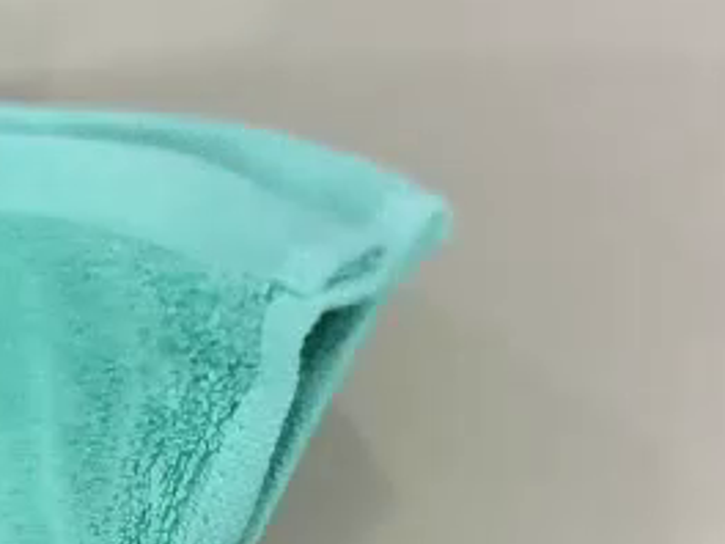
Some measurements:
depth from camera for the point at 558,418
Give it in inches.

10.5 in.

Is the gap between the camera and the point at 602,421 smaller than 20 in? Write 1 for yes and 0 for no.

1

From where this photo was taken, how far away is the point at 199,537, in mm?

134 mm.

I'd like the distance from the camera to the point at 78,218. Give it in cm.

21.3 cm.

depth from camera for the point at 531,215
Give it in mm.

262 mm.

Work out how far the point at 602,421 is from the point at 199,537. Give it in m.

0.163 m.

